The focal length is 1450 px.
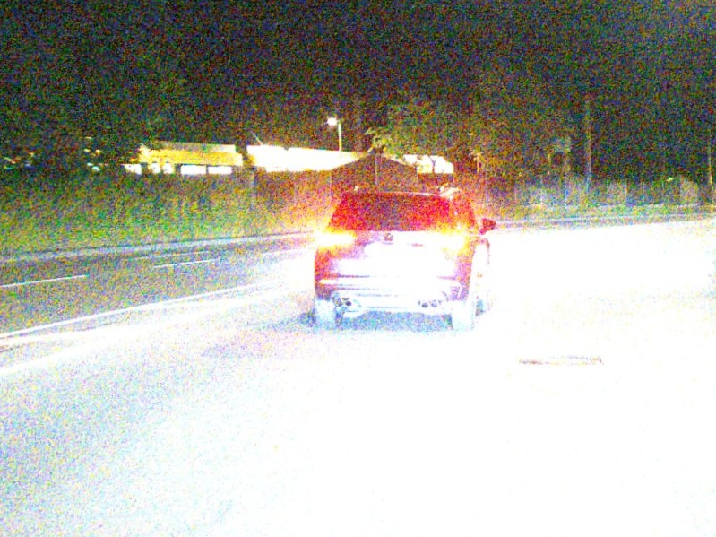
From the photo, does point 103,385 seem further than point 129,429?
Yes

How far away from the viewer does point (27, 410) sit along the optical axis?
35.7 feet

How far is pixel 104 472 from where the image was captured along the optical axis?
8410 millimetres

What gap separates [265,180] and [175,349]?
3533 centimetres

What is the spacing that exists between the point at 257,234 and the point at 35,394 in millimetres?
32332

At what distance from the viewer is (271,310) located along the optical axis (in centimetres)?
1937

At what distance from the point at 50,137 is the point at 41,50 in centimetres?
622

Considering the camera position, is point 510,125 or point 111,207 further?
point 510,125

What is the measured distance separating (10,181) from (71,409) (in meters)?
28.3

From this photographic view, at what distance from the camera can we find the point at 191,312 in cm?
1910

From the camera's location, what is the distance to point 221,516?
23.6 feet

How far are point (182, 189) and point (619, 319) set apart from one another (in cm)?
2939

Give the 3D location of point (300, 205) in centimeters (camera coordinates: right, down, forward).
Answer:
(-202, -217, 5279)

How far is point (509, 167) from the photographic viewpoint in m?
73.0

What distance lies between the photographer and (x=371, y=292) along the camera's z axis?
15129 millimetres

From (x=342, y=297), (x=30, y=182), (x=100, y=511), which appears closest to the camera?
(x=100, y=511)

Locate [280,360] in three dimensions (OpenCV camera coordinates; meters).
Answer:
(-0.70, 0.81, 13.70)

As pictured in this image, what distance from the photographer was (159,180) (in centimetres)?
4575

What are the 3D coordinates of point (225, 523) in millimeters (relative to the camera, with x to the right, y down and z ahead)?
(-623, 1156, 7132)

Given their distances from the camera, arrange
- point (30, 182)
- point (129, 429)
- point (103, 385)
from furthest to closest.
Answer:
point (30, 182) > point (103, 385) > point (129, 429)

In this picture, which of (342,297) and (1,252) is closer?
(342,297)

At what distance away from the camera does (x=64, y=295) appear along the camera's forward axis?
22.4m

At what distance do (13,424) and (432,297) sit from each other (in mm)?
5861
